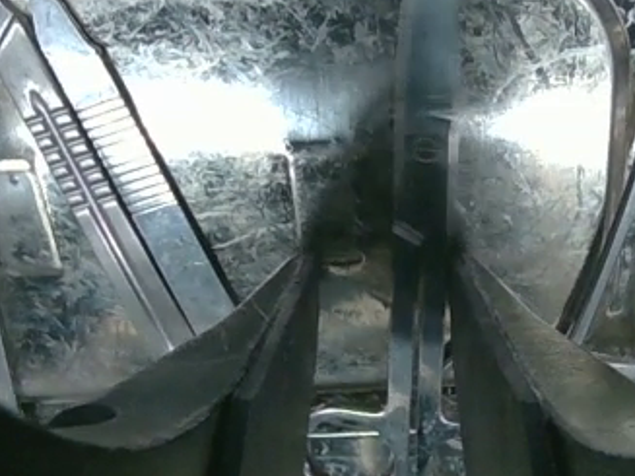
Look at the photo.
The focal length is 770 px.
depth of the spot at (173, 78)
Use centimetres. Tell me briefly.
The spot at (173, 78) is at a depth of 13.7cm.

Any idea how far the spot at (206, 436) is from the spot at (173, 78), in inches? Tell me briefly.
The actual distance between the spot at (206, 436) and the spot at (173, 78) is close to 3.4in.

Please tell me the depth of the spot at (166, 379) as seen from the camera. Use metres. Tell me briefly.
The spot at (166, 379) appears at a camera distance of 0.088m.

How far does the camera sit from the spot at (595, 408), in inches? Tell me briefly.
The spot at (595, 408) has a depth from the camera of 2.9in.

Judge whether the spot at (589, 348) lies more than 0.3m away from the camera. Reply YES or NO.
NO

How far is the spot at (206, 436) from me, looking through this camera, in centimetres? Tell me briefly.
The depth of the spot at (206, 436) is 6.5cm.

